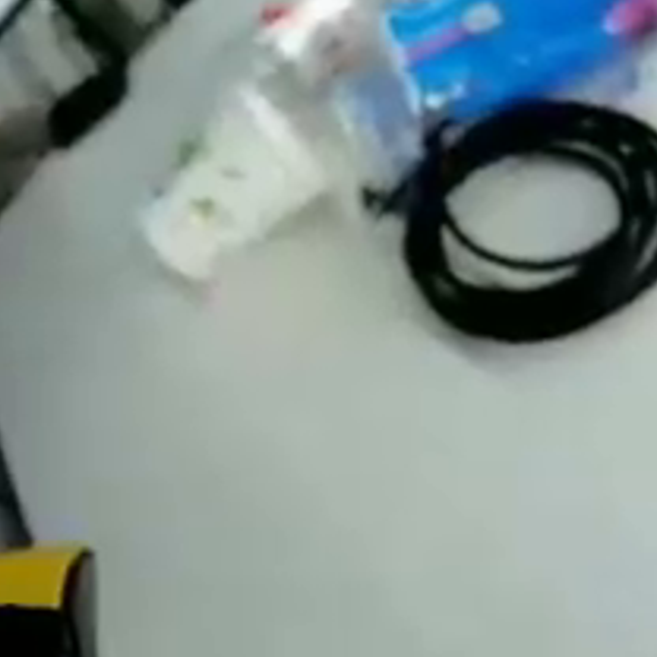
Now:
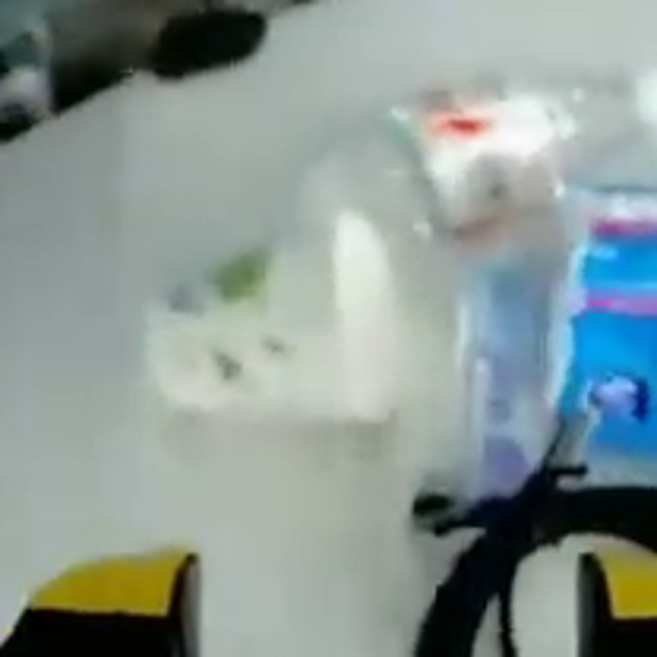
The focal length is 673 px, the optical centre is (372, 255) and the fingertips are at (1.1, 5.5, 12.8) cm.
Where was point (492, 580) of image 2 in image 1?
[435, 218]
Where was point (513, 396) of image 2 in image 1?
[394, 129]
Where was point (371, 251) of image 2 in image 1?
[270, 111]
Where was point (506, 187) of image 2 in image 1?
[339, 38]
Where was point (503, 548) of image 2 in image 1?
[430, 198]
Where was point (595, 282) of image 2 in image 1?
[409, 44]
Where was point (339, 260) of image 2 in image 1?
[252, 108]
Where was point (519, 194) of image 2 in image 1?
[348, 39]
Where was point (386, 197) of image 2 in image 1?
[267, 85]
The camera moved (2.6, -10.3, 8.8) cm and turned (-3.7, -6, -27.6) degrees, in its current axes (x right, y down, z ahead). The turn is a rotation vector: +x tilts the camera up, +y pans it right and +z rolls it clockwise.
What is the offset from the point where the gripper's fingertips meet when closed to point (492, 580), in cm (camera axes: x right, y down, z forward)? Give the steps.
Match in image 1: (435, 218)
Lens distortion: too large to triangulate
Estimated depth ≈ 17.0 cm
Right of the camera ≈ 3.3 cm
Down from the camera ≈ 9.1 cm
From the fingertips = (right, down, depth) − fingertips = (3.3, 9.1, 17.0) − (1.1, 5.5, 12.8) = (2.2, 3.6, 4.2) cm
Would the fingertips close on that exact spot? no
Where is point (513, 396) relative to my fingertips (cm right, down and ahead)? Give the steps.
Match in image 1: (394, 129)
Lens distortion: small
Corrected for the turn = (394, 129) rotated by (3.7, 6, 27.6) degrees = (531, 125)
Shift in y = 125 − 396 = -271 px
Pixels from centre = 125 − 255 = -130 px
Depth = (focal length × move down − pixels from centre × move ahead) / shift = (673 × (-10.3) − (-130) × 8.8) / (-271) = (-6931.9 − (-1144)) / (-271) = -5787.9 / (-271) = 21.4 cm
Right of the camera ≈ 4.6 cm
Down from the camera ≈ 4.6 cm
From the fingertips = (right, down, depth) − fingertips = (4.6, 4.6, 21.4) − (1.1, 5.5, 12.8) = (3.5, -0.9, 8.6) cm
Would the fingertips close on that exact spot? no
